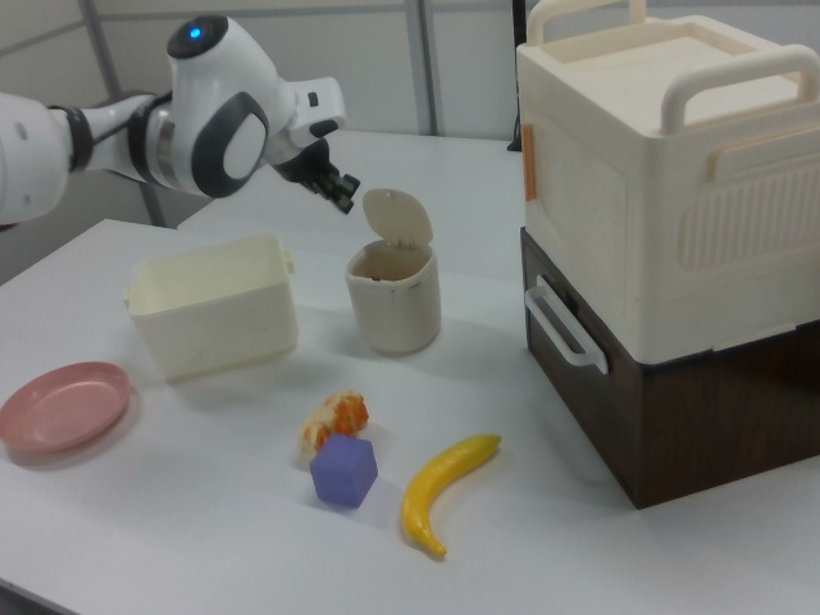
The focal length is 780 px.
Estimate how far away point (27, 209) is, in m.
0.628
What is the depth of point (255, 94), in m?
0.826
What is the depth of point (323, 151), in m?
0.960
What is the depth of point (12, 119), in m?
0.600
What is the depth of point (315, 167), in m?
0.959
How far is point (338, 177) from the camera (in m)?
0.991
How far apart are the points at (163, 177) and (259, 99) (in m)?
0.132
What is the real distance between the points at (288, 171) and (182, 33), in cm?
20.8
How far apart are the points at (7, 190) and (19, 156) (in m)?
0.028
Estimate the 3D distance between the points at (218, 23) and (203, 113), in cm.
9.4
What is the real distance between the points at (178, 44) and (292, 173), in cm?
21.4
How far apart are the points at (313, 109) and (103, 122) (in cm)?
22.7
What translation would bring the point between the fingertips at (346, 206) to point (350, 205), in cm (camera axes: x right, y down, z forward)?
0.7, 0.0, -1.5
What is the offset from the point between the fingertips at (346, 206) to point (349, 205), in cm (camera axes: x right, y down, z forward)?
0.5, 0.0, -1.6
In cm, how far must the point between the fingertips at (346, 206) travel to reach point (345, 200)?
7.7
